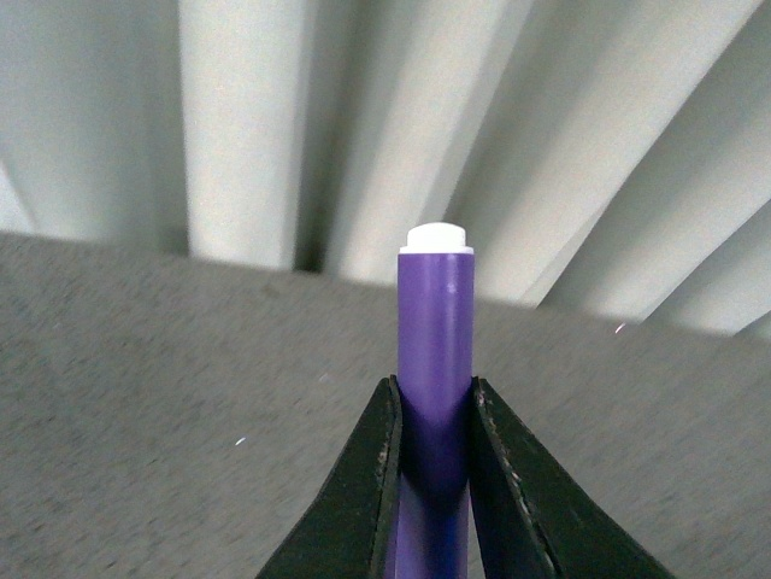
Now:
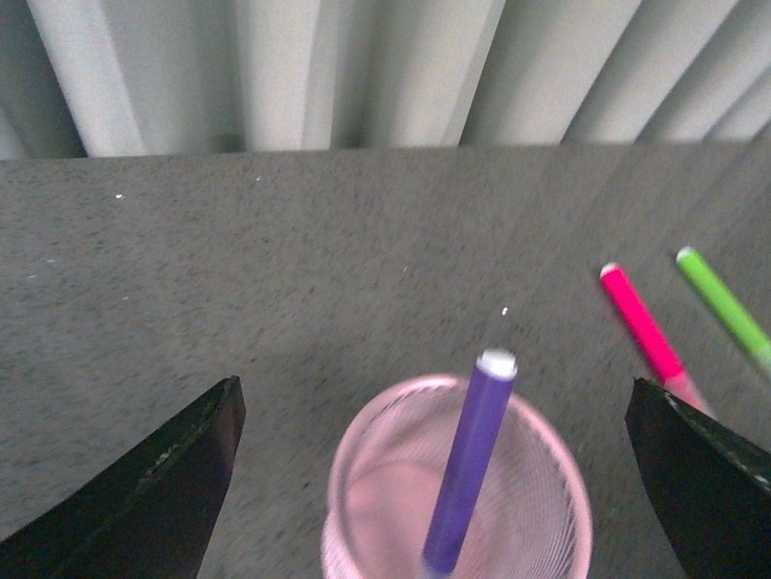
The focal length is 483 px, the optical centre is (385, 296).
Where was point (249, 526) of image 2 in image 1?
out of view
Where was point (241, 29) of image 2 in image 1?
[494, 194]
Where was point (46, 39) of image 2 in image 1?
[344, 187]
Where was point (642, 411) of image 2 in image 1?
on the gripper
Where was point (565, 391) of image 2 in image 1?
out of view
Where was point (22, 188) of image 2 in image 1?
[282, 299]
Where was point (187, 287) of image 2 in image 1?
hidden
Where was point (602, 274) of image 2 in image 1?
out of view
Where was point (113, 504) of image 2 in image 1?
on the gripper
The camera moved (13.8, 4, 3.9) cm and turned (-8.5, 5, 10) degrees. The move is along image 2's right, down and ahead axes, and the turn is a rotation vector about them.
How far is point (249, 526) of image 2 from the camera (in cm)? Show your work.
Same point in image 1: out of view, so can't triangulate
Depth ≈ 23.1 cm
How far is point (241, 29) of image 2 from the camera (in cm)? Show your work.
Same point in image 1: (494, 194)
Lens distortion: small
Corrected for the turn = (494, 194) rotated by (8.5, -5, -10) degrees = (428, 104)
Parallax in x = 428 - 241 = 187 px
Pixels from centre = 428 - 385 = 43 px
Depth = (focal length × move right - pixels from centre × move ahead) / parallax = (483 × 13.8 - 43 × 3.9) / 187 = (6665.4 - 167.7) / 187 = 6497.7 / 187 = 34.7 cm
